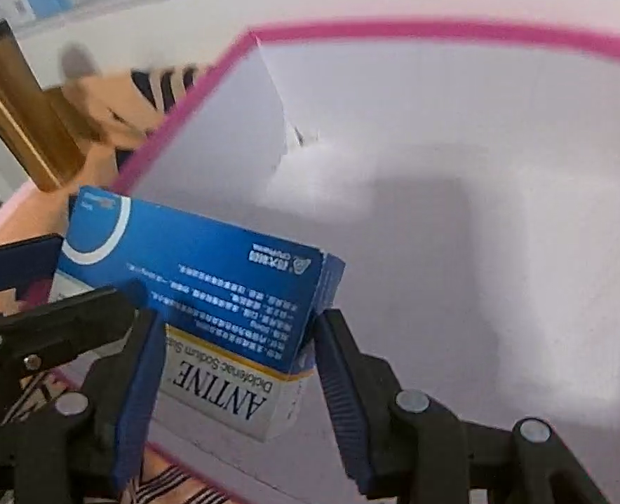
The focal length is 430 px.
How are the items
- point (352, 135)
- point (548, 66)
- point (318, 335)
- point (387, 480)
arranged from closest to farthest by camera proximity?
point (387, 480)
point (318, 335)
point (548, 66)
point (352, 135)

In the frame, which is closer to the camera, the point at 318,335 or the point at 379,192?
the point at 318,335

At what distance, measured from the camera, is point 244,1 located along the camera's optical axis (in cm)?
30.3

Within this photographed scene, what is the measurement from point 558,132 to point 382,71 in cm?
11.8

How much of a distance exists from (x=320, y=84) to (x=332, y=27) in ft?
0.153

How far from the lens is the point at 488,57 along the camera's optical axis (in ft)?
0.687

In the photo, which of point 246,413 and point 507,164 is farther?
point 507,164

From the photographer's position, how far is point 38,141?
37.9 centimetres

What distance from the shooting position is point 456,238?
0.248 meters

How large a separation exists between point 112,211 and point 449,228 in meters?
0.190

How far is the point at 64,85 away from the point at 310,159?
0.374 meters

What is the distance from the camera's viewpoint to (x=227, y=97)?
0.837 feet

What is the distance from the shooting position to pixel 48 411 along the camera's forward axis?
68mm

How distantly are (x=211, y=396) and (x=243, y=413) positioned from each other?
11mm

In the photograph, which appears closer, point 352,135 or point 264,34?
point 264,34

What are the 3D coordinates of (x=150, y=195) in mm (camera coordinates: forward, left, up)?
(218, 85, 30)

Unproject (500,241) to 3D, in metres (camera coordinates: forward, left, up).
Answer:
(0.239, -0.113, 0.004)

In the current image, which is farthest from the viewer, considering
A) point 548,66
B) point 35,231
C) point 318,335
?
point 35,231

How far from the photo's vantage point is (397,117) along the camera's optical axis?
0.275m

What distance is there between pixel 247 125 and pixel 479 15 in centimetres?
17.4

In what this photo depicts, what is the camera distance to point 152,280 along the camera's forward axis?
0.452 ft

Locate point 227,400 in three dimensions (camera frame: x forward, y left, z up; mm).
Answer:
(124, 24, -45)

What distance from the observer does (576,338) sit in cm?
19.2
